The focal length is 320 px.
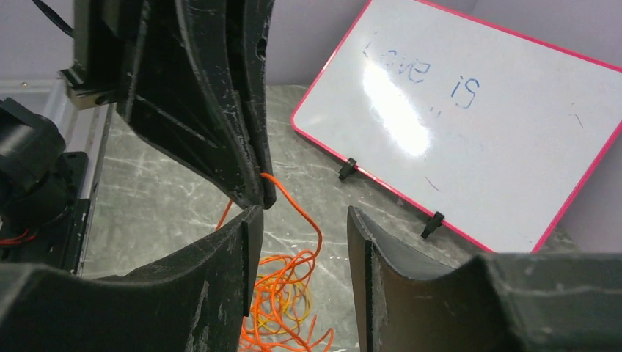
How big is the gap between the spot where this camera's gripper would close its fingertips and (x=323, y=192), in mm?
347

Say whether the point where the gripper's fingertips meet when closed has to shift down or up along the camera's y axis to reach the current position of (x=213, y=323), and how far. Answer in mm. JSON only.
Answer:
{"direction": "down", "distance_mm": 18}

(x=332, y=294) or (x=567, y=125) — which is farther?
(x=567, y=125)

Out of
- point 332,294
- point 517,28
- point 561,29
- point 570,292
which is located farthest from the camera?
point 517,28

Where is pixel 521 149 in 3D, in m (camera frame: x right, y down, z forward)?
(0.282, -0.035, 0.436)

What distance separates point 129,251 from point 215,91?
0.339 m

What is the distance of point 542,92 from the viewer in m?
0.440

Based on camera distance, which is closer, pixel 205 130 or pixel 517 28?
pixel 205 130

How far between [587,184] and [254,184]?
1.868ft

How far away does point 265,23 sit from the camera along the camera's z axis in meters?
0.145

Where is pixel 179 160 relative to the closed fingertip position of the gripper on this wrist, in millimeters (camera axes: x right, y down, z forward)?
(-65, -26, 14)

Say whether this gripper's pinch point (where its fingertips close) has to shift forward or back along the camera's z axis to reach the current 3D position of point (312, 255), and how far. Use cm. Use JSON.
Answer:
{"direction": "forward", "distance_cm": 26.7}

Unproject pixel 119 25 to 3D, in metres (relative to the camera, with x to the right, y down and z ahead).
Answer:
(-0.074, -0.056, 0.118)

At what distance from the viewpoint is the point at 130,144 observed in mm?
494

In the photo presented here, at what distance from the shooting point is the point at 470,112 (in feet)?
1.533

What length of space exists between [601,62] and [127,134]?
0.695 meters

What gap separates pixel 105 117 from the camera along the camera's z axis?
519 mm

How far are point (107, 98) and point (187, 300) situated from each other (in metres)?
0.129

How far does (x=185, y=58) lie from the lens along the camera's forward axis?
0.136 metres

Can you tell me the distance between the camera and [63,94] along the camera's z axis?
0.534 meters

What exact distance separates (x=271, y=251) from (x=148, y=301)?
0.377 metres

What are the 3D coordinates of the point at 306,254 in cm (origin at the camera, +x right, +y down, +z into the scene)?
(-1.3, 10.6, 42.1)

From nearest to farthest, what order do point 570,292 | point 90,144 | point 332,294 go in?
point 570,292
point 332,294
point 90,144

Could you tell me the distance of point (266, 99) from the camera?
624 millimetres

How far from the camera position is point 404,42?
0.524 metres

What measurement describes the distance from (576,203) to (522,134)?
0.187 metres

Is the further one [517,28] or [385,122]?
[517,28]
